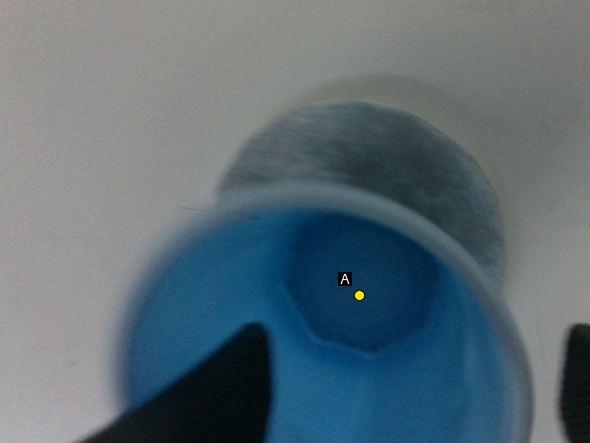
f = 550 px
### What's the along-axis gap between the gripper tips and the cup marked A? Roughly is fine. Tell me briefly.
I'd say 5cm.

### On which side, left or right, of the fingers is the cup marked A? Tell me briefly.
Easy: left.

